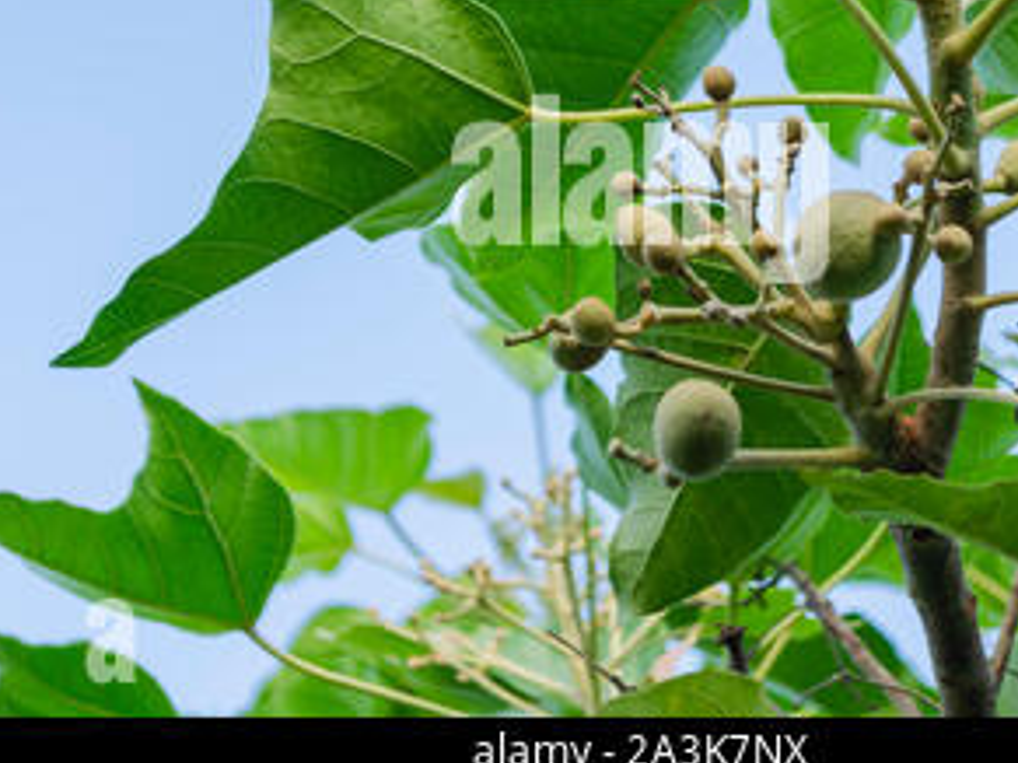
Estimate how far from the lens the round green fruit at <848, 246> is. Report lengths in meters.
0.753 meters
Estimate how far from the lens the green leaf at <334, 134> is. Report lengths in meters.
0.841 meters
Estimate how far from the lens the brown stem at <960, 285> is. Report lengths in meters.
0.807 meters
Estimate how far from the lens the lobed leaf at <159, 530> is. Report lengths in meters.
0.962 meters
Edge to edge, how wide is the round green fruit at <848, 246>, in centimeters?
3.7 centimeters
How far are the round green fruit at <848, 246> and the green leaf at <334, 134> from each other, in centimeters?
19.6 centimeters
